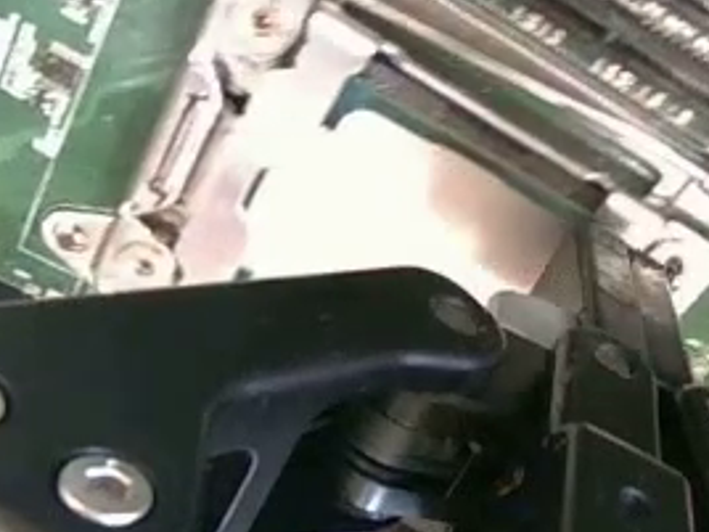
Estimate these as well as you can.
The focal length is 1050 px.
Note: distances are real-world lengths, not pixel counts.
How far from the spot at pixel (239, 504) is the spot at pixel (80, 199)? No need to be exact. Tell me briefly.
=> It's about 94 millimetres.
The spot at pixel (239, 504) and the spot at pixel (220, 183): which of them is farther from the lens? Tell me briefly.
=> The spot at pixel (220, 183) is further away.
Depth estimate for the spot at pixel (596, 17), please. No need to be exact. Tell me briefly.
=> The depth is 145 millimetres.
